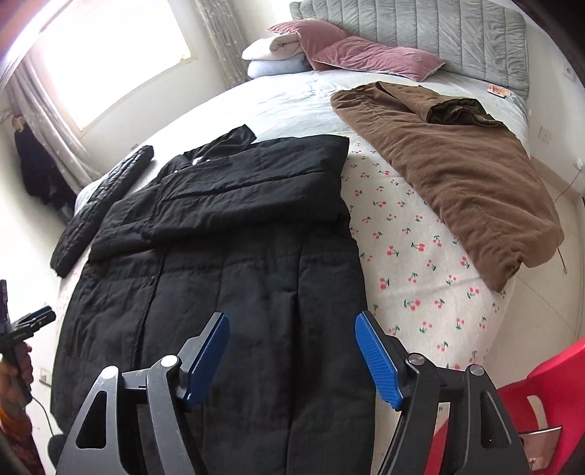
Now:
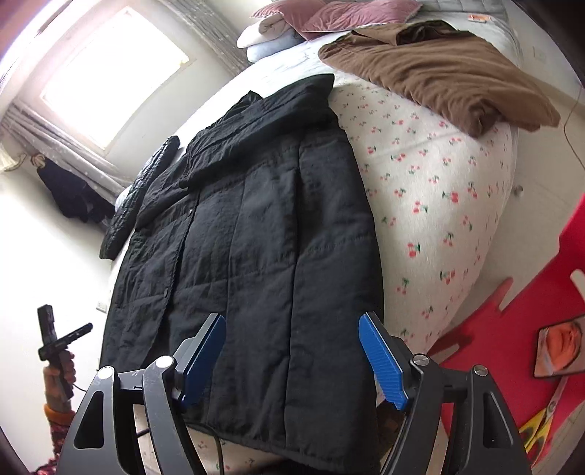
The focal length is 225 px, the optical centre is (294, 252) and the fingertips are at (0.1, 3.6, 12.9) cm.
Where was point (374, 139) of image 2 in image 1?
[389, 267]
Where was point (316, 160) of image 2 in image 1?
[322, 292]
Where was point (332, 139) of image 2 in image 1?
[343, 260]
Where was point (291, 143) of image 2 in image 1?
[290, 246]
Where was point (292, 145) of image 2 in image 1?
[291, 250]
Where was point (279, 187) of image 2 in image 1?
[271, 319]
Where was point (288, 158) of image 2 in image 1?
[284, 270]
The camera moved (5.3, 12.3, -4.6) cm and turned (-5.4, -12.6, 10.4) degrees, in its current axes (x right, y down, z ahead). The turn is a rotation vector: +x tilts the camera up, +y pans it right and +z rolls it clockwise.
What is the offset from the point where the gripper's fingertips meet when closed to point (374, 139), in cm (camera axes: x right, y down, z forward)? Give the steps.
In image 1: (389, 267)
Lens distortion: too large to triangulate
Depth by eye ≈ 26.3 cm
Right of the camera ≈ 10.8 cm
Down from the camera ≈ -15.4 cm
Offset = (right, down, depth) − fingertips = (10.8, -15.4, 26.3) − (0.1, 3.6, 12.9) = (10.7, -19.0, 13.4) cm
Would closing now pinch that exact spot? no
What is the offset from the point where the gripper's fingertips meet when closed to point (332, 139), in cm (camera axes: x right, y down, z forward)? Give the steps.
In image 1: (343, 260)
Lens distortion: too large to triangulate
Depth by eye ≈ 27.2 cm
Right of the camera ≈ 5.1 cm
Down from the camera ≈ -15.4 cm
Offset = (right, down, depth) − fingertips = (5.1, -15.4, 27.2) − (0.1, 3.6, 12.9) = (5.0, -19.0, 14.3) cm
Would closing now pinch that exact spot? no
